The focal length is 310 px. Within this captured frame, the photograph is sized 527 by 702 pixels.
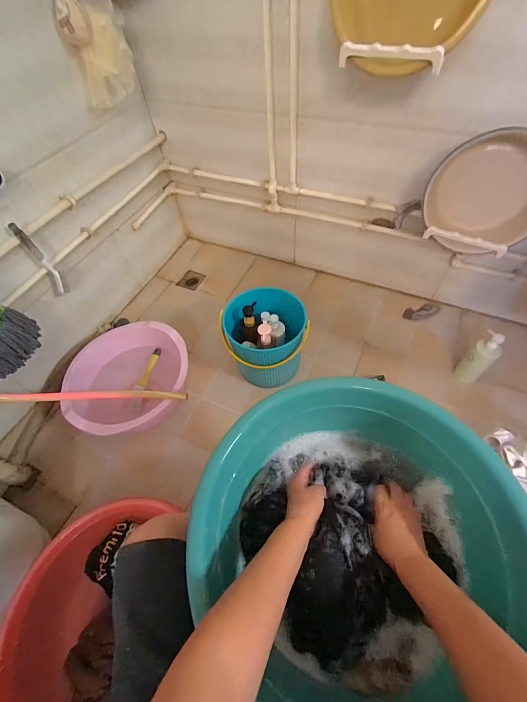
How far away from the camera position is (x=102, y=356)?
103.8cm

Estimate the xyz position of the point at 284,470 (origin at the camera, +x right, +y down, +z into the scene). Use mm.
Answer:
(36, 206, 535)

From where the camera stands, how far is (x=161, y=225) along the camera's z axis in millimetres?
1385

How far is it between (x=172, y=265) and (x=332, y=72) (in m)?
0.953

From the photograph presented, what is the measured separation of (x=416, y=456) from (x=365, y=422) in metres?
0.099

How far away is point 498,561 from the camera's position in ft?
1.311

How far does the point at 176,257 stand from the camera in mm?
1505

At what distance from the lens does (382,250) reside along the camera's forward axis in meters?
1.137

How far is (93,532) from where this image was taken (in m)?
0.753

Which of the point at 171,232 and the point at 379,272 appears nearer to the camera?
the point at 379,272

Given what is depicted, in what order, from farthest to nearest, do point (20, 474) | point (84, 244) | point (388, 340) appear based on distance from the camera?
point (388, 340) > point (84, 244) > point (20, 474)

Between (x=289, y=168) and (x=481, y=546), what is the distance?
113.6 centimetres

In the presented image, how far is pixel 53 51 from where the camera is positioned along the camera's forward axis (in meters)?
0.823

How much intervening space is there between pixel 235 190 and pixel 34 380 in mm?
1027

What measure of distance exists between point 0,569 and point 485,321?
5.248ft

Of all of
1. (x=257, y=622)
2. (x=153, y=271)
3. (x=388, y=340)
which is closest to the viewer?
(x=257, y=622)

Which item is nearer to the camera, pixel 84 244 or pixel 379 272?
pixel 84 244

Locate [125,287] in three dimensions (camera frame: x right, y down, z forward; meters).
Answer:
(-0.583, -0.267, 1.309)

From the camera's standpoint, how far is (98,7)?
816 mm

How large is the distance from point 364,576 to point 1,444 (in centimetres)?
114.3

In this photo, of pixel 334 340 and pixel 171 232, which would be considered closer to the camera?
pixel 334 340

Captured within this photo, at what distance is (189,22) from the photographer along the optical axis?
0.897 metres

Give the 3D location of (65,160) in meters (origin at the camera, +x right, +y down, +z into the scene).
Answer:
(-0.598, -0.577, 0.934)
